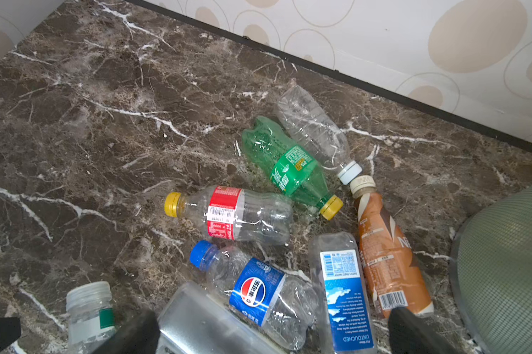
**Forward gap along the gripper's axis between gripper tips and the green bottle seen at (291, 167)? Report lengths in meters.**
0.214

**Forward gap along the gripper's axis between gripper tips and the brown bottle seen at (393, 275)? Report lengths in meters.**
0.125

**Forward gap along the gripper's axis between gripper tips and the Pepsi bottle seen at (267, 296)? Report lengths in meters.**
0.111

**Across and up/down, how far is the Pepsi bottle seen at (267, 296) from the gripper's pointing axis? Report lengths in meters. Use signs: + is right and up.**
-0.003, -0.120

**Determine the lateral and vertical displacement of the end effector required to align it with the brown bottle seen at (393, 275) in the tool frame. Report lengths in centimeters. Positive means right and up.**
13.1, -10.8

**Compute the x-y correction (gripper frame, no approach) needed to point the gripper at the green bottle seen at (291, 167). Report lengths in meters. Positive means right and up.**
0.026, -0.028

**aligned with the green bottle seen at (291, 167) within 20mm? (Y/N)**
N

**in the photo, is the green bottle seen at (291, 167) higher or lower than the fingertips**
higher

